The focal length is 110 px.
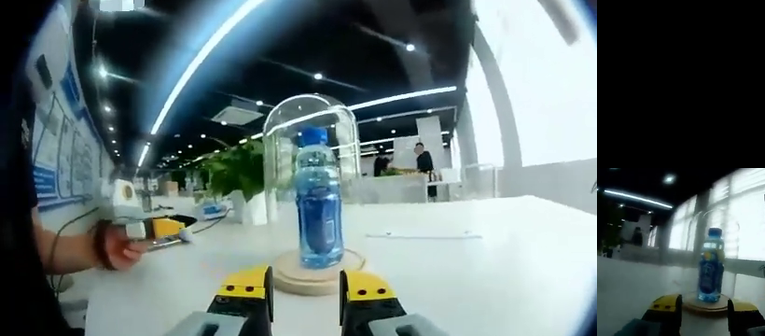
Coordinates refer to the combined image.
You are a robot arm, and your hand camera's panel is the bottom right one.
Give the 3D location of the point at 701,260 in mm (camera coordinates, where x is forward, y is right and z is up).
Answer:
(309, 57, -22)

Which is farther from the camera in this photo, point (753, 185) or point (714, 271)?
point (753, 185)

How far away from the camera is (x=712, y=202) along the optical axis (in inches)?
95.57

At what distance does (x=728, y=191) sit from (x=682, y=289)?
226.4 cm

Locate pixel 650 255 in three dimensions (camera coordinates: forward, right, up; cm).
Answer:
(114.1, -31.2, -3.3)

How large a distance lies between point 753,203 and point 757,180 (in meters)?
0.482

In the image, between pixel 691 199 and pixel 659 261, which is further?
pixel 691 199

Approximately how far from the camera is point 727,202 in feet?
6.381

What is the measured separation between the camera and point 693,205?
128.74 inches

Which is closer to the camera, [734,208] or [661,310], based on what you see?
[661,310]

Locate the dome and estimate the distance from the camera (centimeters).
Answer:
(718, 236), 30.1 centimeters

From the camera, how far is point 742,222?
1561 millimetres

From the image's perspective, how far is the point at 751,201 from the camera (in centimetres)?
143.0

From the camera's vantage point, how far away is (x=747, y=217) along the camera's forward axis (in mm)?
1481

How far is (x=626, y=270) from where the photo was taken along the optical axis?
0.661 metres

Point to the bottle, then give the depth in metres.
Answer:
(711,266), 0.288 metres

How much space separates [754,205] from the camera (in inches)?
53.88

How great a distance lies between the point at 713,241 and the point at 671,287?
281 mm

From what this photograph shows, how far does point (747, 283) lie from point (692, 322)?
547 mm
